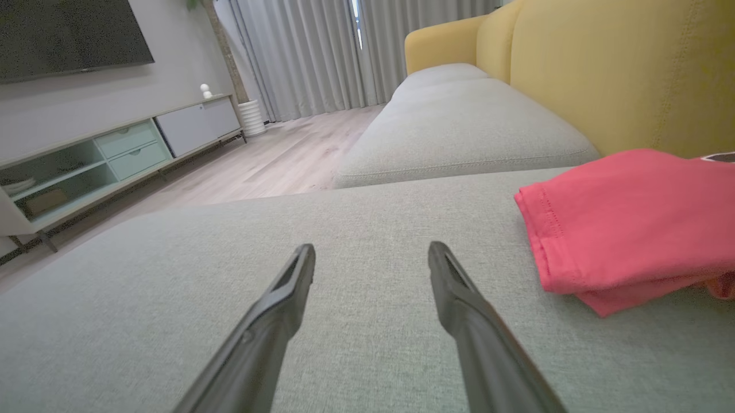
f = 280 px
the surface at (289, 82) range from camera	3623 mm
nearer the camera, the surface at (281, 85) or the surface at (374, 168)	the surface at (374, 168)
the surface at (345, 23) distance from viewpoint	3158 mm
